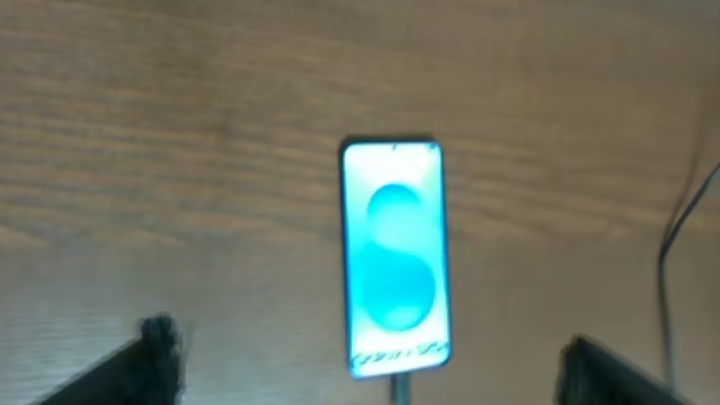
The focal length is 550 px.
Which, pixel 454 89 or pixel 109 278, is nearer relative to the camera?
pixel 109 278

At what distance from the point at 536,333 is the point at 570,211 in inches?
3.96

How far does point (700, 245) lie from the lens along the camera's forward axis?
1.600 feet

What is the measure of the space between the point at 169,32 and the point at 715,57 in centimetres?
48.4

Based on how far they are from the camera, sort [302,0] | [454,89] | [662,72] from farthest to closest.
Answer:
[662,72]
[454,89]
[302,0]

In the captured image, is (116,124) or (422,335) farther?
(422,335)

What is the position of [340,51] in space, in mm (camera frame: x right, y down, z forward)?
(-13, -104, 369)

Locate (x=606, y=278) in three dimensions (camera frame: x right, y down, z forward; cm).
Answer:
(20.4, 6.3, 44.9)

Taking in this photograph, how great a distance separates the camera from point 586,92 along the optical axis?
0.444 metres

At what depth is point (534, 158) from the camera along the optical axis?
1.393ft

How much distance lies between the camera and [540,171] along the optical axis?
0.426m

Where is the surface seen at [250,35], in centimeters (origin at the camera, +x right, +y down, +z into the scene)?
(-7.1, -10.8, 34.8)

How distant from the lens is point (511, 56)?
16.44 inches

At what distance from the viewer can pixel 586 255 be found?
44.2cm

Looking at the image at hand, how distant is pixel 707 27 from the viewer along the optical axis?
49.4 cm

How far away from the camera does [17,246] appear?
30.4cm

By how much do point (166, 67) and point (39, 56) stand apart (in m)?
0.069

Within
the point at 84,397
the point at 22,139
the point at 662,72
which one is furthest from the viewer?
the point at 662,72

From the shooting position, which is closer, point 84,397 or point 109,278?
point 84,397

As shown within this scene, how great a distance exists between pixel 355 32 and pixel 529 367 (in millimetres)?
283

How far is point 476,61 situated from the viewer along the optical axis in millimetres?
407

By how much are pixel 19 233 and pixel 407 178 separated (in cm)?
23.6

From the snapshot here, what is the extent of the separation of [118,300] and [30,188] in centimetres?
8.0
